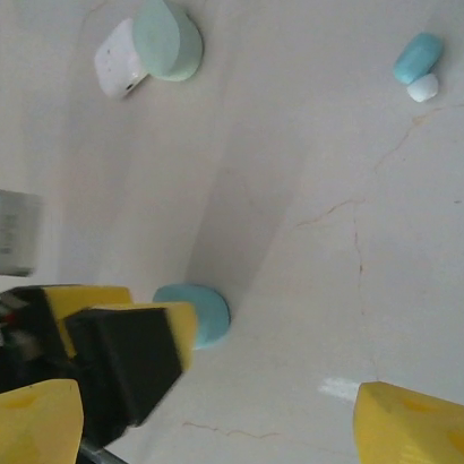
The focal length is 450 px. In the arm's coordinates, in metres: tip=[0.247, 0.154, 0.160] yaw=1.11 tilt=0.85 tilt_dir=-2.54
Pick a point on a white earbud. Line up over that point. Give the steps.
White earbud: at (423, 86)
Spot straight below the gripper: (451, 295)
Gap right in the image ≈ -0.013 m
Gap up in the image ≈ 0.091 m
Image right, in the arm's axes = (cos(yaw), sin(yaw)) = (cos(1.11), sin(1.11)) = (0.445, 0.896)
Image up, in the arm's axes = (-sin(yaw), cos(yaw)) = (-0.896, 0.445)
Move = gap right × image right + gap up × image up = -0.013 × (0.445, 0.896) + 0.091 × (-0.896, 0.445) = (-0.087, 0.029) m
New position = tip + move = (0.247, 0.154) + (-0.087, 0.029) = (0.160, 0.183) m
Length of the move = √((-0.087)² + 0.029²) = 0.092 m
Lined up before the move (within 0.02 m)? 0.092 ≥ 0.02, so no
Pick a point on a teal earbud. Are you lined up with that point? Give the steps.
Teal earbud: at (418, 56)
Spot straight below the gripper: (451, 295)
Gap right in the image ≈ -0.013 m
Gap up in the image ≈ 0.103 m
Image right, in the arm's axes = (cos(yaw), sin(yaw)) = (cos(1.11), sin(1.11)) = (0.445, 0.896)
Image up, in the arm's axes = (-sin(yaw), cos(yaw)) = (-0.896, 0.445)
Move = gap right × image right + gap up × image up = -0.013 × (0.445, 0.896) + 0.103 × (-0.896, 0.445) = (-0.098, 0.034) m
New position = tip + move = (0.247, 0.154) + (-0.098, 0.034) = (0.149, 0.188) m
Length of the move = √((-0.098)² + 0.034²) = 0.104 m
Lined up (within 0.02 m)? 0.104 ≥ 0.02, so no
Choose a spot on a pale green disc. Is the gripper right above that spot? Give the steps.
Pale green disc: at (169, 39)
Spot straight below the gripper: (451, 295)
Gap right in the image ≈ -0.164 m
Gap up in the image ≈ 0.144 m
Image right, in the arm's axes = (cos(yaw), sin(yaw)) = (cos(1.11), sin(1.11)) = (0.445, 0.896)
Image up, in the arm's axes = (-sin(yaw), cos(yaw)) = (-0.896, 0.445)
Move = gap right × image right + gap up × image up = -0.164 × (0.445, 0.896) + 0.144 × (-0.896, 0.445) = (-0.202, -0.083) m
New position = tip + move = (0.247, 0.154) + (-0.202, -0.083) = (0.045, 0.071) m
Length of the move = √((-0.202)² + (-0.083)²) = 0.218 m
Lined up (within 0.02 m)? 0.218 ≥ 0.02, so no
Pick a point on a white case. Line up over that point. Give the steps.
White case: at (114, 61)
Spot straight below the gripper: (451, 295)
Gap right in the image ≈ -0.234 m
Gap up in the image ≈ 0.146 m
Image right, in the arm's axes = (cos(yaw), sin(yaw)) = (cos(1.11), sin(1.11)) = (0.445, 0.896)
Image up, in the arm's axes = (-sin(yaw), cos(yaw)) = (-0.896, 0.445)
Move = gap right × image right + gap up × image up = -0.234 × (0.445, 0.896) + 0.146 × (-0.896, 0.445) = (-0.235, -0.145) m
New position = tip + move = (0.247, 0.154) + (-0.235, -0.145) = (0.012, 0.009) m
Length of the move = √((-0.235)² + (-0.145)²) = 0.276 m
Lined up before the move (within 0.02 m)? 0.276 ≥ 0.02, so no
